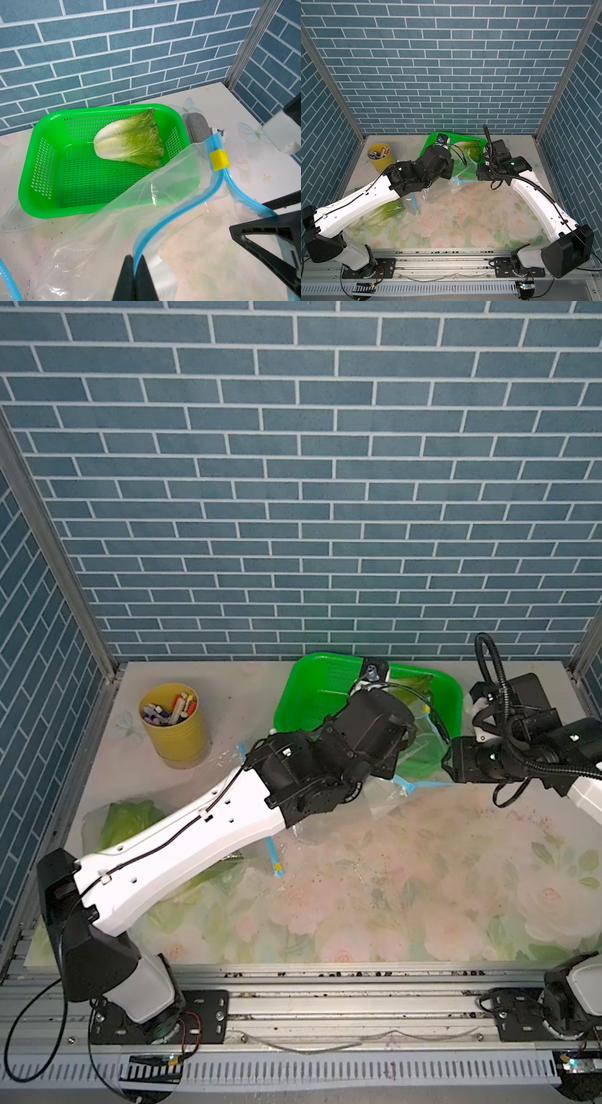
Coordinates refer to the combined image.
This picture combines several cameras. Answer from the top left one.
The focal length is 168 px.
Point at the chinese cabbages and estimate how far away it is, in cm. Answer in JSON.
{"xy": [129, 141], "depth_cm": 40.5}
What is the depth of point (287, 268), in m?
0.121
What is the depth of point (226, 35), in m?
0.539
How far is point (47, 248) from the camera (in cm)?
37.1
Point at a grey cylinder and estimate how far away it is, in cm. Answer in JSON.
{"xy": [198, 127], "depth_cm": 49.8}
